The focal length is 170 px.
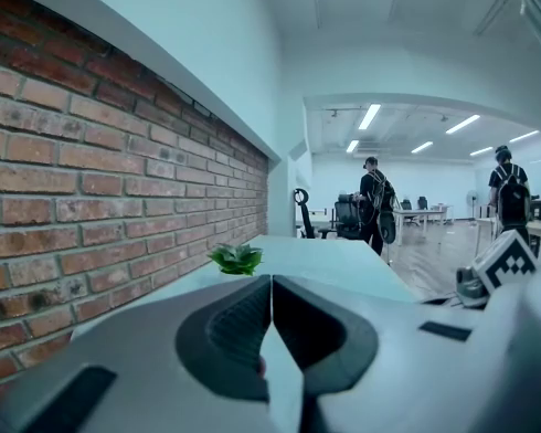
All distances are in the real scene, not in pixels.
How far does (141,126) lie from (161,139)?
0.081 metres

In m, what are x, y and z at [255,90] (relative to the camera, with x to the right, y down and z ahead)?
(-0.091, -0.731, 0.801)

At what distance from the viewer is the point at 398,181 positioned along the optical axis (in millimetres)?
4432

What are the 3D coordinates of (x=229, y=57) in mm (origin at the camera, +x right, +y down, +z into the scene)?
(-182, -661, 507)

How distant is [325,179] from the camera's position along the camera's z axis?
479.9cm

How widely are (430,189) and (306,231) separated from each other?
552.9 centimetres

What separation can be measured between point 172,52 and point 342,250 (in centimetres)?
114.4

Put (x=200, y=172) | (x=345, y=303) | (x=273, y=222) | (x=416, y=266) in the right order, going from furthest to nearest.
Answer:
(x=416, y=266)
(x=273, y=222)
(x=200, y=172)
(x=345, y=303)

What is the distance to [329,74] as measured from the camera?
4.250 feet

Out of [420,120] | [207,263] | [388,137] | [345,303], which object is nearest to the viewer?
[345,303]

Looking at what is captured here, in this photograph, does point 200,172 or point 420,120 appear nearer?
point 200,172

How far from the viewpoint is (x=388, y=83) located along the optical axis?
3.771 feet

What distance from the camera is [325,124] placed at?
388.9 cm

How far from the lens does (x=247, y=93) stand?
71.3 cm

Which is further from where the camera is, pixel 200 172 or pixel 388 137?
pixel 388 137

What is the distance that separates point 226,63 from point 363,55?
175.5cm

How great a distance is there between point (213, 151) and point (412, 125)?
541.3 centimetres

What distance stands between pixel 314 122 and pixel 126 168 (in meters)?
4.422

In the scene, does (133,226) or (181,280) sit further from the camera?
(181,280)

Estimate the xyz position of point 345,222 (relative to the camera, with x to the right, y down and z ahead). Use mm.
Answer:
(1365, 133, 2914)

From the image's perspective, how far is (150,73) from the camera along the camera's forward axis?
1.101 ft

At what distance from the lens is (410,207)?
4.318 metres

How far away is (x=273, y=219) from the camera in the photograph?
1577 mm
